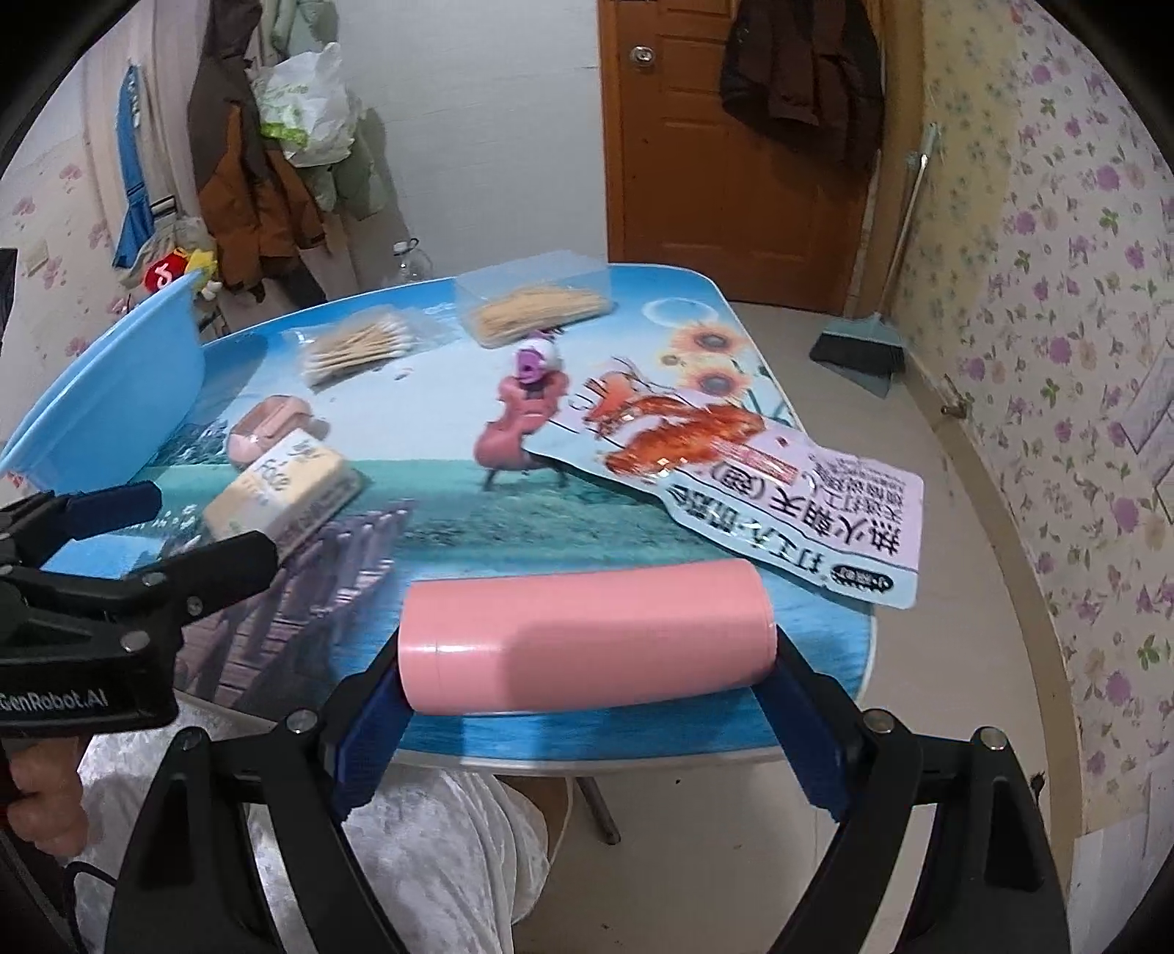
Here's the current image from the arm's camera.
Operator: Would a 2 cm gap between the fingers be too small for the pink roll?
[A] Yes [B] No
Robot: A
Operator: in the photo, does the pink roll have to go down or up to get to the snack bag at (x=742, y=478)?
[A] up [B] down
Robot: A
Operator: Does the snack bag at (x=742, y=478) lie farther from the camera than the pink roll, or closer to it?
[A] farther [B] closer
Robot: A
